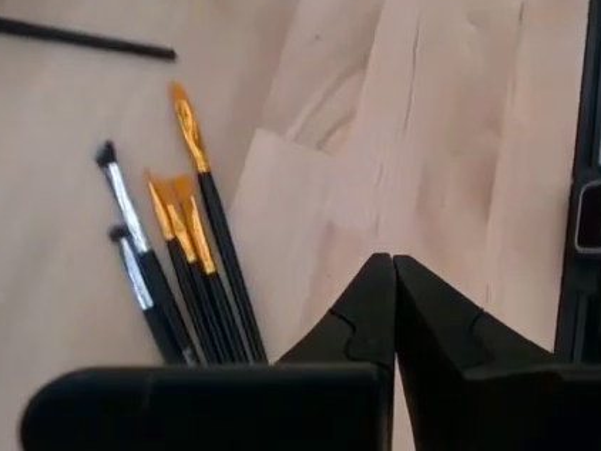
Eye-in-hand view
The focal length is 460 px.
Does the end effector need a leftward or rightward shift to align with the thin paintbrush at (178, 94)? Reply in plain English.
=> Should be left.
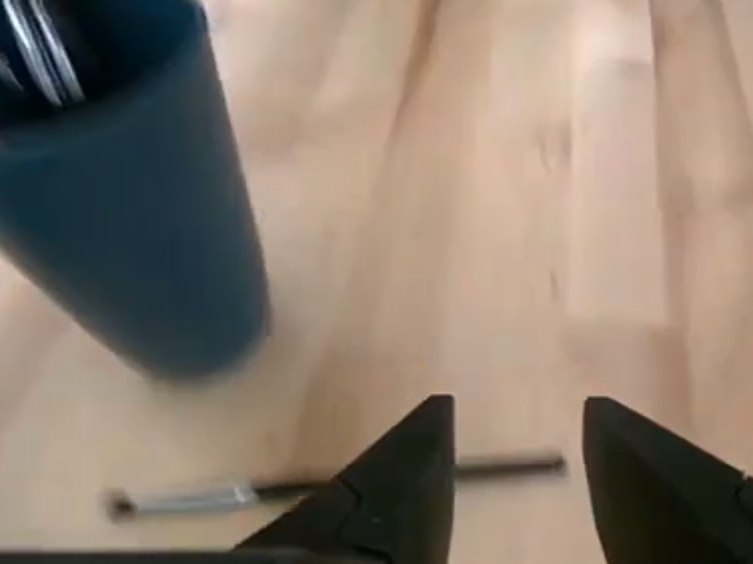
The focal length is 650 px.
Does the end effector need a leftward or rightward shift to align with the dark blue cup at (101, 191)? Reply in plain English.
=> Should be left.
